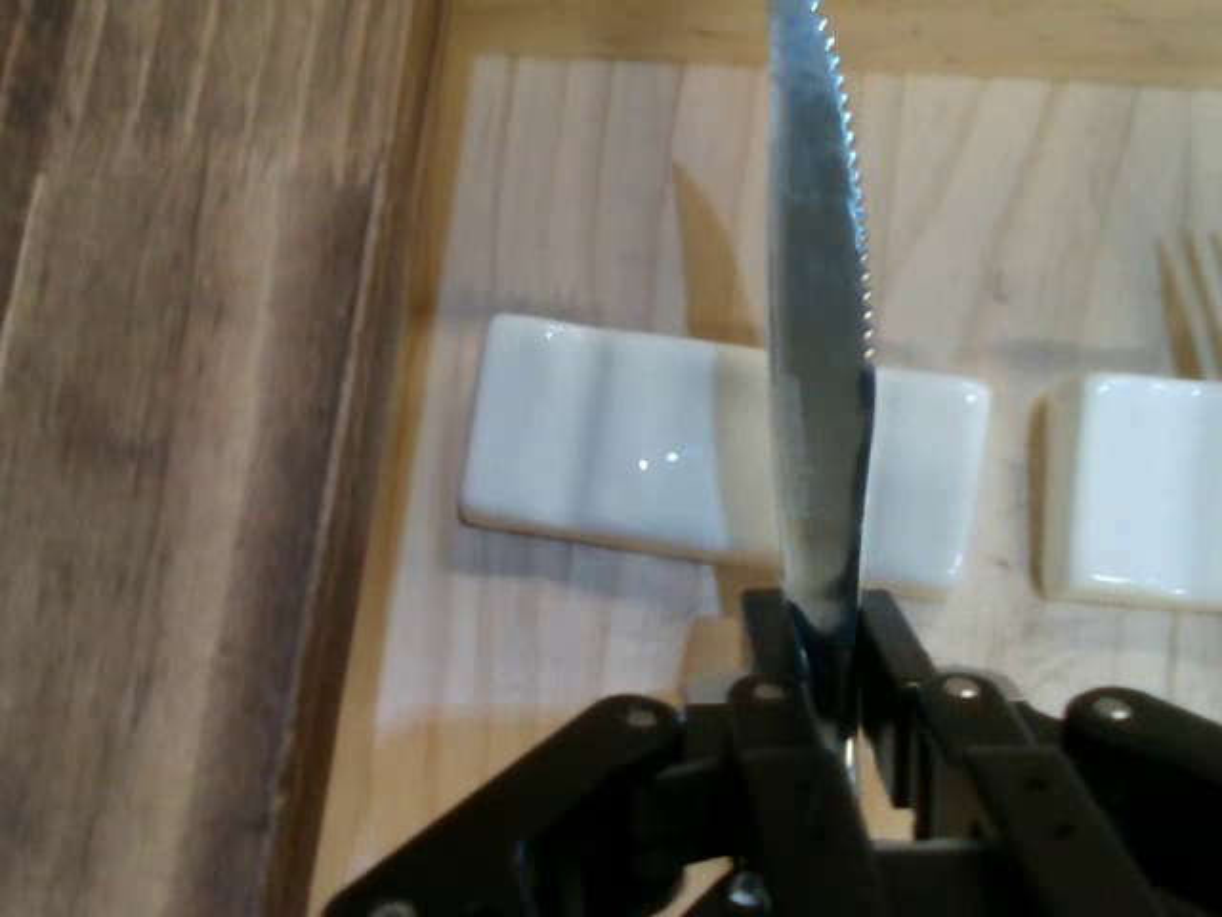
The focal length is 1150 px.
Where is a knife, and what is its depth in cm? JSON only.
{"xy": [821, 354], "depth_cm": 15.7}
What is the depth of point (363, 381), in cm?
15.2
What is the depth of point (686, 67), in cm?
27.2
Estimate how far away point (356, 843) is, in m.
0.24
